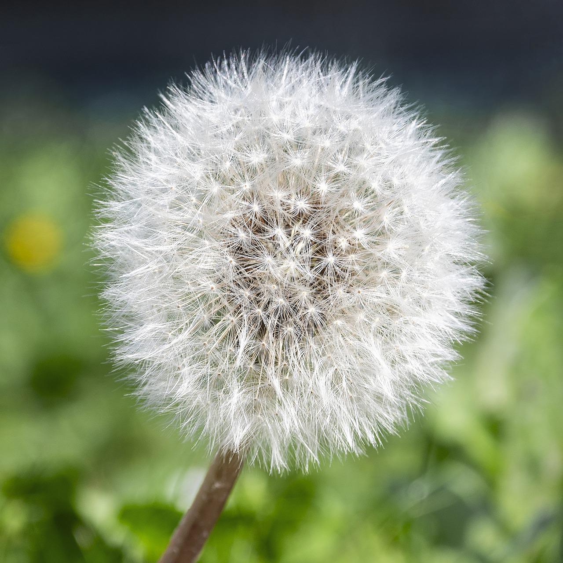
I want to know how far the dandelion seed is from the camera. Reply in plain English.
Answer:
The camera sees the dandelion seed at a depth of 105mm.
Can you tell how far the point at (157, 366) is from the camera? Reply in plain English.
Answer:
The point at (157, 366) has a depth from the camera of 110mm.
In the actual world, the point at (148, 310) is how far from the dandelion seed near (286, 259)? Reply in plain English.
Answer:
The dandelion seed near (286, 259) lies at a distance from the point at (148, 310) of about 17mm.
Report the depth value at the point at (148, 310). Reply in plain English.
Answer:
The image puts the point at (148, 310) at a depth of 109mm.
i need the depth for the point at (289, 374)
Reply in plain English.
Answer:
The distance from the camera to the point at (289, 374) comes out to 105mm.
Depth to the point at (154, 231), please. Reply in plain English.
Answer:
The z-distance from the camera to the point at (154, 231) is 112mm.
